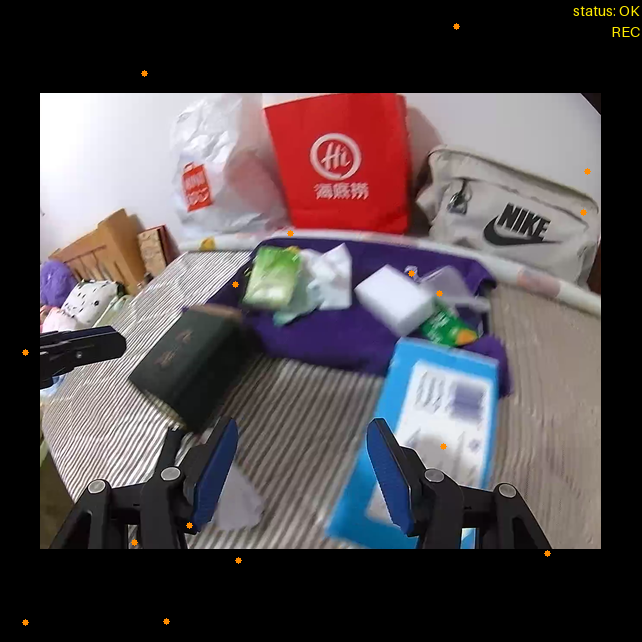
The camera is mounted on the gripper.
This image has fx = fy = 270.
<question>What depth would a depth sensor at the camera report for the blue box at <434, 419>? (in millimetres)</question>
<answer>The blue box at <434, 419> appears at a camera distance of 152 mm.</answer>
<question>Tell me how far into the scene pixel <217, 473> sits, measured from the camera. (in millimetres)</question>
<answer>The range from the camera to pixel <217, 473> is 77 mm.</answer>
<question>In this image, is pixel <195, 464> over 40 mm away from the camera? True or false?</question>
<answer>True</answer>
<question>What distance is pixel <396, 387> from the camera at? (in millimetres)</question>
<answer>From the lens, pixel <396, 387> is about 176 mm away.</answer>
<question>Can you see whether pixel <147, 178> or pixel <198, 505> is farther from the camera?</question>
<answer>In terms of distance to the camera, between pixel <147, 178> and pixel <198, 505> the larger belongs to pixel <147, 178>.</answer>
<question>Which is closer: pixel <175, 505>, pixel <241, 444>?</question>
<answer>In this photo, of pixel <175, 505> and pixel <241, 444>, the one closer to the camera is pixel <175, 505>.</answer>
